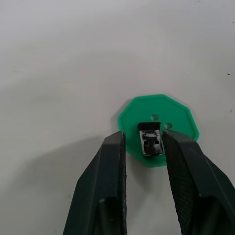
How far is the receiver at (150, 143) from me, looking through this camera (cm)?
About 11.0 cm
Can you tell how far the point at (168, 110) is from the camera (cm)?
About 12.8 cm
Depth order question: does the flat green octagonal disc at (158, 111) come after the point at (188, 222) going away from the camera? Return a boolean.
True
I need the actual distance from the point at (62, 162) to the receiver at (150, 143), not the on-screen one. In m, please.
About 0.050 m
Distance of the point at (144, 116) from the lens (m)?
About 0.124 m
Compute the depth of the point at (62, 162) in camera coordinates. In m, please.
About 0.111 m
